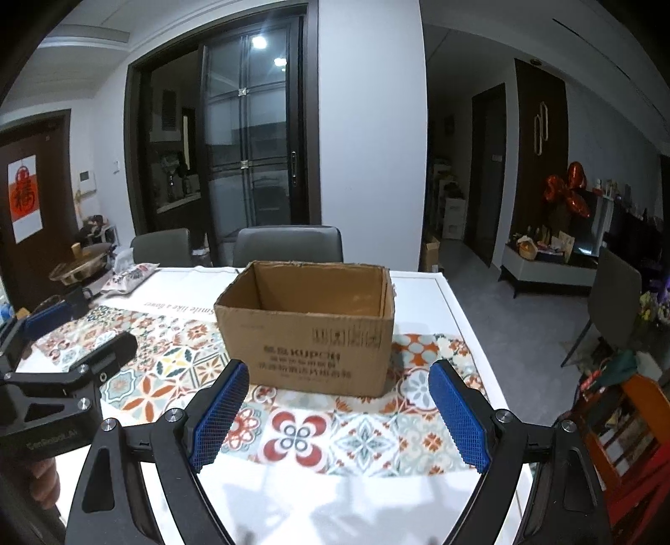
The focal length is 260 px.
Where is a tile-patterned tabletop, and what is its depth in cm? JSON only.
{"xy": [293, 432], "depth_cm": 30.9}
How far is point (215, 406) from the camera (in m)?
0.08
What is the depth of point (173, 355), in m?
0.43
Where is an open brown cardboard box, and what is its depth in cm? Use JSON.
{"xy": [308, 331], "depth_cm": 30.5}
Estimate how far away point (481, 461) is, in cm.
6.1
